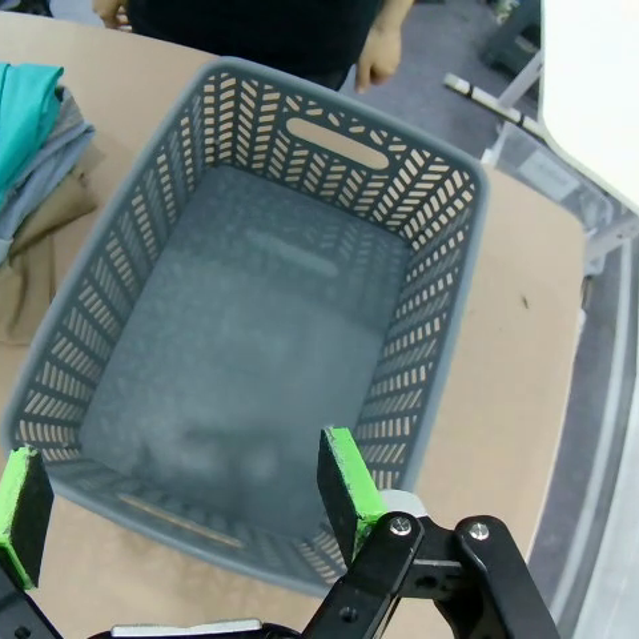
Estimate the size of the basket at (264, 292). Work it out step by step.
Real size ≈ 23.3 cm
Edges: (83, 248), (439, 397)
Apparent size = √((439 − 83)² + (397 − 248)²) = 386 px
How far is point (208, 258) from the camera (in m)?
0.408
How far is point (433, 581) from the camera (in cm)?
9.1
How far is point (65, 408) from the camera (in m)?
0.317
